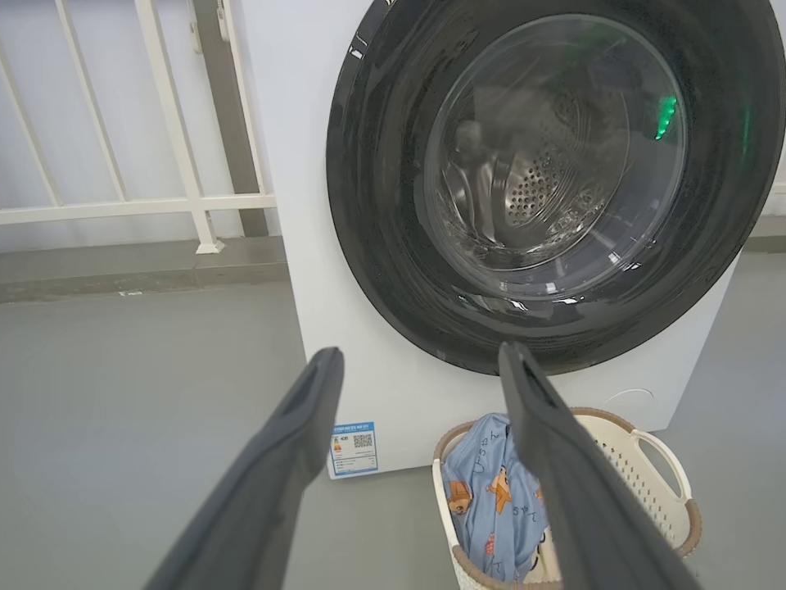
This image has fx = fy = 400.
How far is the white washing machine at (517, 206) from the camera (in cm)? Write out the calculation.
True span ≈ 52.2 cm
Edges: (285, 242), (775, 167)
Span in the image = √((775 - 285)² + (242 - 167)²) = 496 px
Depth = focal length × true span / span in the image = 400 × 52.2 / 496 = 42.1 cm
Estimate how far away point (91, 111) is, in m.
0.95
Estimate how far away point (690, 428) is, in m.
0.70
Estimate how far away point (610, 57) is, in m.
0.39
